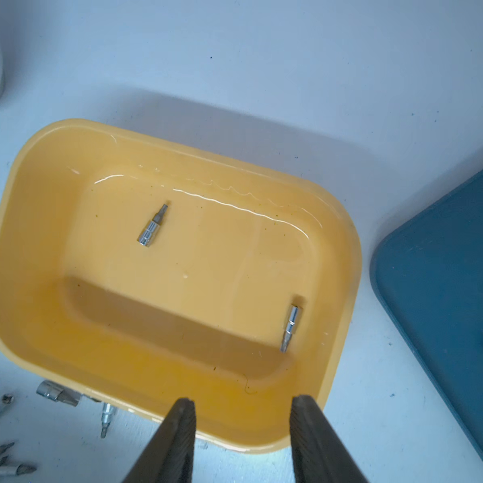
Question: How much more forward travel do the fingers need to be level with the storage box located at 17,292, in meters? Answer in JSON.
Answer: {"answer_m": 0.121}

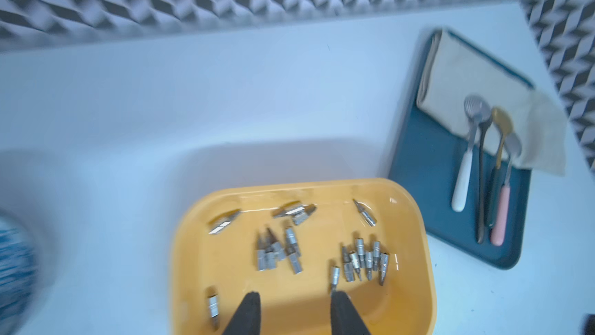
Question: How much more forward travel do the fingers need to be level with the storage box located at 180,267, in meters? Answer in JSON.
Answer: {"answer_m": 0.082}

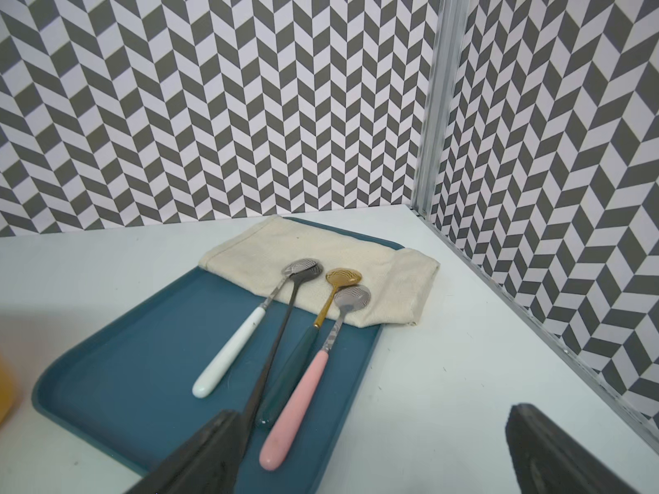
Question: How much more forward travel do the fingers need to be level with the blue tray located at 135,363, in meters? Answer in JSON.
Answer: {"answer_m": 0.106}

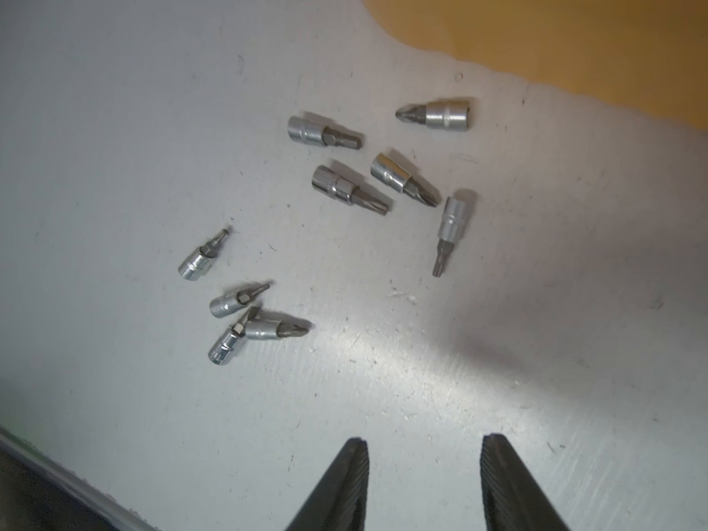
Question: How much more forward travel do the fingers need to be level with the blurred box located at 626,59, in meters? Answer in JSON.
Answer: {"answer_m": 0.075}

